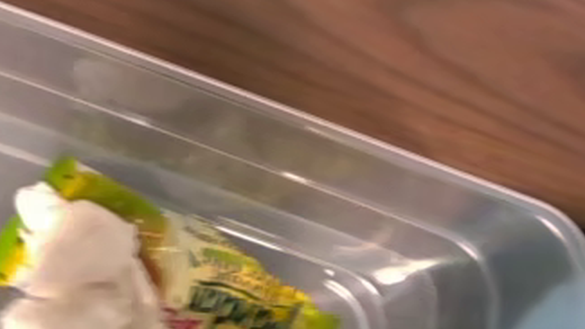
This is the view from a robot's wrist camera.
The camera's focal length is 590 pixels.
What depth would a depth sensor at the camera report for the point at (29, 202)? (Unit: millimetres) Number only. 191
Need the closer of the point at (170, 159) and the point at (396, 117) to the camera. point at (170, 159)
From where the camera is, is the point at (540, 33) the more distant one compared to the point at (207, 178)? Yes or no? Yes
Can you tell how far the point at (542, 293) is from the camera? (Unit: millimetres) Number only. 189
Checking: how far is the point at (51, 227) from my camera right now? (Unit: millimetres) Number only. 188
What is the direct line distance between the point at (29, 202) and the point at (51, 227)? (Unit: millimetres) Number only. 13
